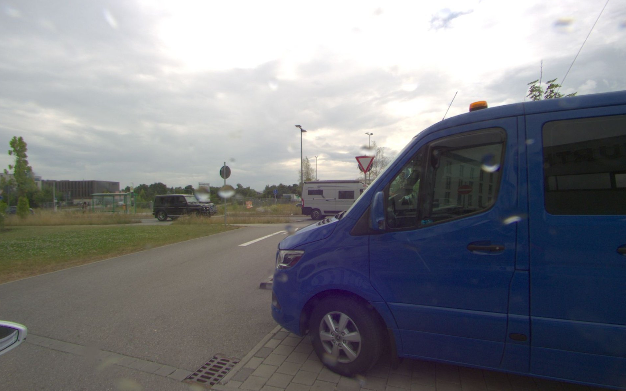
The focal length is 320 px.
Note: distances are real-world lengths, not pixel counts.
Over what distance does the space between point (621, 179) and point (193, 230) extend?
43.9 feet

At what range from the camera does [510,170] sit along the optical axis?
7.73 feet

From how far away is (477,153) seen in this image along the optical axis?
2.50 meters

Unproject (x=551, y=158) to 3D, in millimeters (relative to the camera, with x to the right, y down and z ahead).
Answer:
(1679, -249, 2285)

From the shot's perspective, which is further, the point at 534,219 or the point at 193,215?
the point at 193,215

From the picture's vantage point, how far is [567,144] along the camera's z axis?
7.24 ft

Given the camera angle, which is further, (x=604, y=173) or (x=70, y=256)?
(x=70, y=256)

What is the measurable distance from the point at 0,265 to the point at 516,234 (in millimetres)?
9269

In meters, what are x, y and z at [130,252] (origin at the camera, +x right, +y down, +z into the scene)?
(-5.03, 1.51, 8.90)

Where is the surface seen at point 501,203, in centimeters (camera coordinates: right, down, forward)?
(138, 5, 236)

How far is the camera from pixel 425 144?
2.63 m

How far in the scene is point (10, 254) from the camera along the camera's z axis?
7979 mm

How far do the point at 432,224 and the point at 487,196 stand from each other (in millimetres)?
442

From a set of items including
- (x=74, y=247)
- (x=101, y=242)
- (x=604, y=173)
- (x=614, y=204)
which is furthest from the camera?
(x=101, y=242)

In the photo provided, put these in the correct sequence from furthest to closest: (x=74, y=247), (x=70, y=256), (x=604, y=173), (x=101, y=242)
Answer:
(x=101, y=242) > (x=74, y=247) > (x=70, y=256) > (x=604, y=173)

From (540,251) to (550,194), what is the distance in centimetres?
39

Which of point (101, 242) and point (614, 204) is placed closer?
point (614, 204)

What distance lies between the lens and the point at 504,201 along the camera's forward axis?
218 cm

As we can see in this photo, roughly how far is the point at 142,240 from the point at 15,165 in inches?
817

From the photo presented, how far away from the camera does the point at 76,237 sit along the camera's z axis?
440 inches

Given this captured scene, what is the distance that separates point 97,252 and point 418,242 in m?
8.94

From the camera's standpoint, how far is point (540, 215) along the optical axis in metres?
2.26

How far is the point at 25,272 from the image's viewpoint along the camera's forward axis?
6.56m
